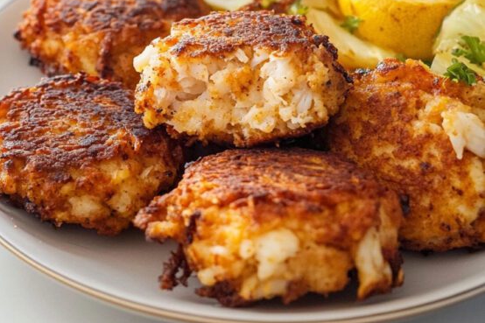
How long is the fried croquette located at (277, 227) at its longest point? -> 83 millimetres.
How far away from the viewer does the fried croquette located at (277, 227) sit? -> 550 millimetres.
